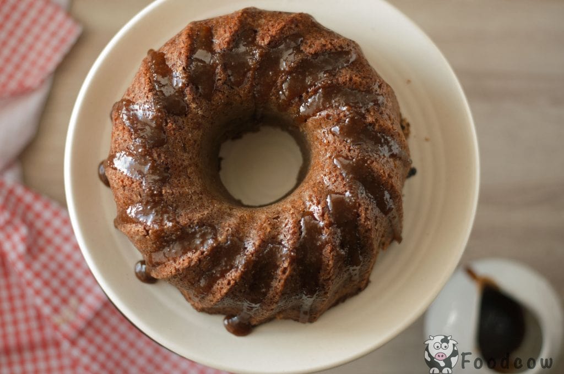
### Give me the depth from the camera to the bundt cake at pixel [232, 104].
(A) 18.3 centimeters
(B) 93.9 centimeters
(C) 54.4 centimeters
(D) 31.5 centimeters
C

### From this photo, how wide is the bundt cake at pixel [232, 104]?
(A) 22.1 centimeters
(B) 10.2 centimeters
A

